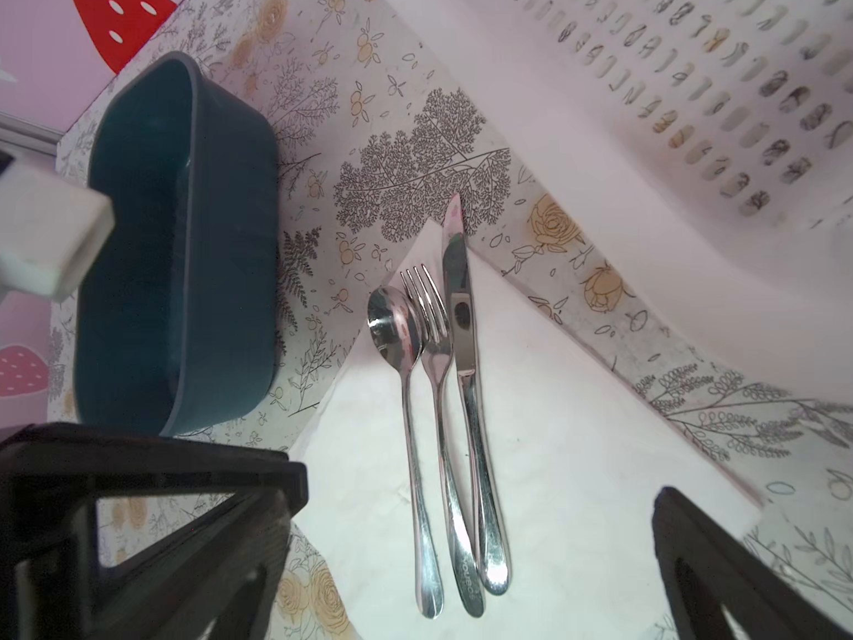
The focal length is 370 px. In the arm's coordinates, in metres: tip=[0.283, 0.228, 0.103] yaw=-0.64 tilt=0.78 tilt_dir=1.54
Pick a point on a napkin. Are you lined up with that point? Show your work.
Napkin: pixel (586, 454)
Going straight down, the gripper lands at: (562, 443)
Error right in the image ≈ 0.011 m
Error up in the image ≈ -0.003 m
Image right, in the arm's axes = (cos(yaw), sin(yaw)) = (cos(-0.64), sin(-0.64)) = (0.802, -0.597)
Image up, in the arm's axes = (-sin(yaw), cos(yaw)) = (0.597, 0.802)
Move = error right × image right + error up × image up = 0.011 × (0.802, -0.597) + (-0.003) × (0.597, 0.802) = (0.007, -0.009) m
New position = tip + move = (0.283, 0.228) + (0.007, -0.009) = (0.290, 0.219) m
Distance to move = √(0.007² + (-0.009)²) = 0.011 m
Lined up (within 0.02 m)? 0.011 < 0.02, so yes
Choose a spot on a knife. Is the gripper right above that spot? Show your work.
Knife: pixel (490, 541)
Going straight down, the gripper lands at: (562, 443)
Error right in the image ≈ -0.036 m
Error up in the image ≈ -0.047 m
Image right, in the arm's axes = (cos(yaw), sin(yaw)) = (cos(-0.64), sin(-0.64)) = (0.802, -0.597)
Image up, in the arm's axes = (-sin(yaw), cos(yaw)) = (0.597, 0.802)
Move = error right × image right + error up × image up = -0.036 × (0.802, -0.597) + (-0.047) × (0.597, 0.802) = (-0.057, -0.016) m
New position = tip + move = (0.283, 0.228) + (-0.057, -0.016) = (0.226, 0.212) m
Distance to move = √((-0.057)² + (-0.016)²) = 0.059 m
Lined up (within 0.02 m)? 0.059 ≥ 0.02, so no
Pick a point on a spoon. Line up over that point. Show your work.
Spoon: pixel (390, 313)
Going straight down, the gripper lands at: (562, 443)
Error right in the image ≈ -0.092 m
Error up in the image ≈ 0.060 m
Image right, in the arm's axes = (cos(yaw), sin(yaw)) = (cos(-0.64), sin(-0.64)) = (0.802, -0.597)
Image up, in the arm's axes = (-sin(yaw), cos(yaw)) = (0.597, 0.802)
Move = error right × image right + error up × image up = -0.092 × (0.802, -0.597) + 0.060 × (0.597, 0.802) = (-0.038, 0.103) m
New position = tip + move = (0.283, 0.228) + (-0.038, 0.103) = (0.245, 0.331) m
Distance to move = √((-0.038)² + 0.103²) = 0.110 m
Lined up already (within 0.02 m)? 0.110 ≥ 0.02, so no
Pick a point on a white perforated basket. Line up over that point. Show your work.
White perforated basket: pixel (763, 128)
Going straight down, the gripper lands at: (562, 443)
Error right in the image ≈ 0.084 m
Error up in the image ≈ 0.118 m
Image right, in the arm's axes = (cos(yaw), sin(yaw)) = (cos(-0.64), sin(-0.64)) = (0.802, -0.597)
Image up, in the arm's axes = (-sin(yaw), cos(yaw)) = (0.597, 0.802)
Move = error right × image right + error up × image up = 0.084 × (0.802, -0.597) + 0.118 × (0.597, 0.802) = (0.138, 0.044) m
New position = tip + move = (0.283, 0.228) + (0.138, 0.044) = (0.421, 0.272) m
Distance to move = √(0.138² + 0.044²) = 0.145 m
Lined up already (within 0.02 m)? 0.145 ≥ 0.02, so no
